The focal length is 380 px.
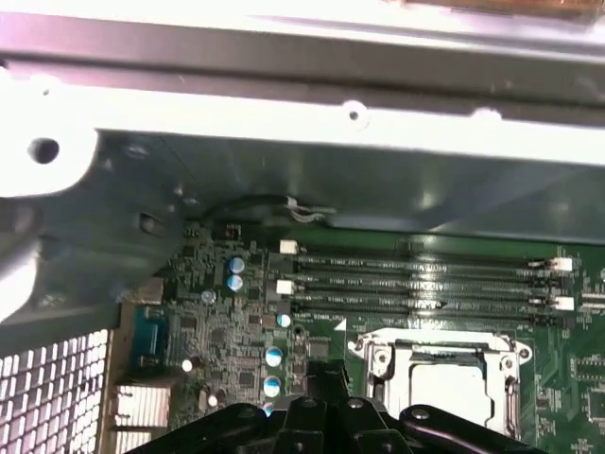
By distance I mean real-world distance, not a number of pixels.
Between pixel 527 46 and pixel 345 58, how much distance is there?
0.866 feet

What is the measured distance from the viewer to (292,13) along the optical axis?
0.249 metres

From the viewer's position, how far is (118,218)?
0.103 m

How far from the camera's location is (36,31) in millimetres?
61

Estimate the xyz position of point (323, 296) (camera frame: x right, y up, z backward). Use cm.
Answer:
(1.3, -3.6, -20.5)

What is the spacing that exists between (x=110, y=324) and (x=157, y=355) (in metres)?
0.040

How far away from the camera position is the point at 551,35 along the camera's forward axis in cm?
25.8

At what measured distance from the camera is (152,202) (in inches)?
4.84

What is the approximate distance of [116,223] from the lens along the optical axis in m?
0.102

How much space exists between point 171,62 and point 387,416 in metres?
0.104

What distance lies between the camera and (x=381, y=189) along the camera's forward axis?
0.142 metres

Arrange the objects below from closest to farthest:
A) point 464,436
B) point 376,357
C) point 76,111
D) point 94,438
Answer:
point 76,111 < point 464,436 < point 94,438 < point 376,357

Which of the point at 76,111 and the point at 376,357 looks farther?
the point at 376,357

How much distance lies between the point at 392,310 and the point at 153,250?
5.15 inches

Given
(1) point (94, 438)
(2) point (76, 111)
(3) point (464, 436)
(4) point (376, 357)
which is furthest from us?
(4) point (376, 357)

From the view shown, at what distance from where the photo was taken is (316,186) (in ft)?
0.482

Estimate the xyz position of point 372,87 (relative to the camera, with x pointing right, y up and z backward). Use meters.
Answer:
(0.012, 0.024, -0.063)

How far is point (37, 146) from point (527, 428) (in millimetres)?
250

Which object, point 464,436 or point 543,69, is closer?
point 543,69

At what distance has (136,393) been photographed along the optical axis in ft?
0.543

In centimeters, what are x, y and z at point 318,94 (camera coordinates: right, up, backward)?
(0.3, 2.3, -6.2)

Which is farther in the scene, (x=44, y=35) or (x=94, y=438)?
(x=94, y=438)

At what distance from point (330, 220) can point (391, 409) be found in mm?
103
